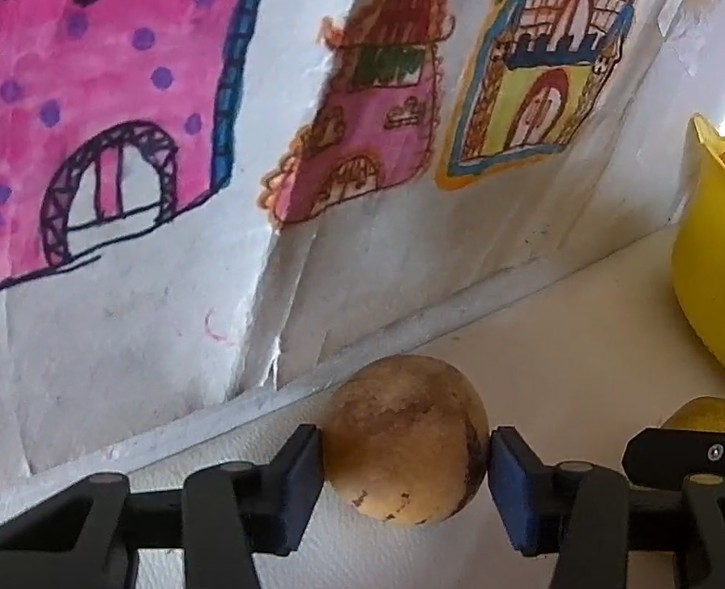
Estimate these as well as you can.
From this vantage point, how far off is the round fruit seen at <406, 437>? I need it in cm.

around 14 centimetres

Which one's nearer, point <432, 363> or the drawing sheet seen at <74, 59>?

the drawing sheet seen at <74, 59>

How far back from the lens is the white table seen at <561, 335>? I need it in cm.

around 26 centimetres

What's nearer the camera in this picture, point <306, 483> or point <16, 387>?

point <16, 387>

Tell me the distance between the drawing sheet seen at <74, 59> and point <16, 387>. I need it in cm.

around 6 centimetres

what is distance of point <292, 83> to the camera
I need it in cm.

around 10 centimetres

